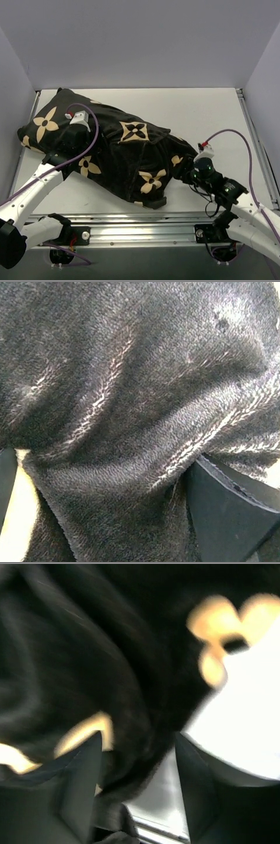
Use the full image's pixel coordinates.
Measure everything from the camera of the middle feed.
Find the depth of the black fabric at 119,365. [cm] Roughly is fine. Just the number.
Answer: 12
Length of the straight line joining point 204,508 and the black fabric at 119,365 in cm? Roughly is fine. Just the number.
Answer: 6
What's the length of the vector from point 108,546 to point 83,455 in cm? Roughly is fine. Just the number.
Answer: 4
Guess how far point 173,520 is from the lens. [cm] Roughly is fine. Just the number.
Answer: 14
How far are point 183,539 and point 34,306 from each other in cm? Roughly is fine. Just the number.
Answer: 11
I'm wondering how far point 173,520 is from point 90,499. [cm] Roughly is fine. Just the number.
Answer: 4
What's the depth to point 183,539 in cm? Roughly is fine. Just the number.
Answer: 14
